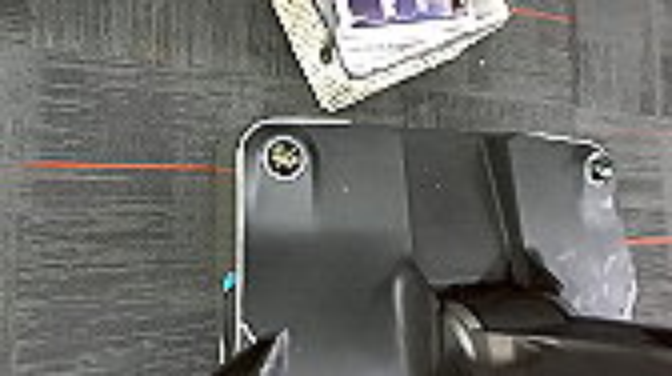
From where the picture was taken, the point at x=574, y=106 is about 100.0 cm away.
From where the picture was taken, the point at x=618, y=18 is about 107.4 cm away.
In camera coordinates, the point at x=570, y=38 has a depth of 100.8 cm.
